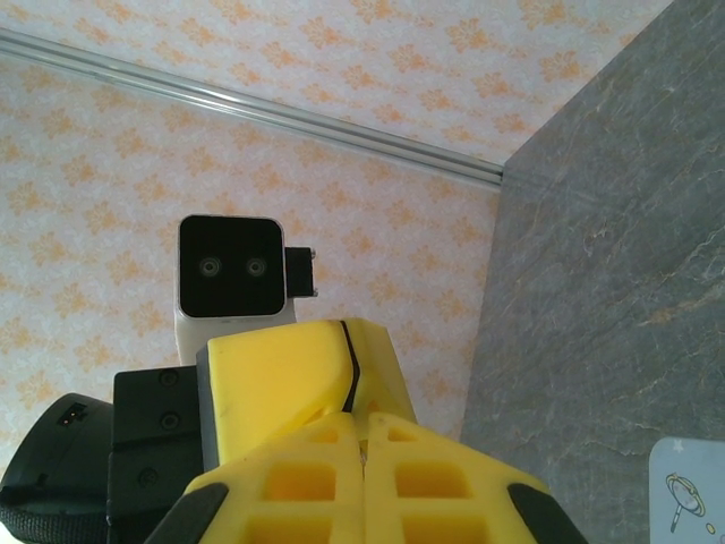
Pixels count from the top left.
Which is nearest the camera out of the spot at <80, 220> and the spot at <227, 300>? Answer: the spot at <227, 300>
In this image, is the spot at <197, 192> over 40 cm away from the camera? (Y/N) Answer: Y
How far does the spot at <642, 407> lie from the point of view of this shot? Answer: 33 cm
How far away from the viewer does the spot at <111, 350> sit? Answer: 70 cm
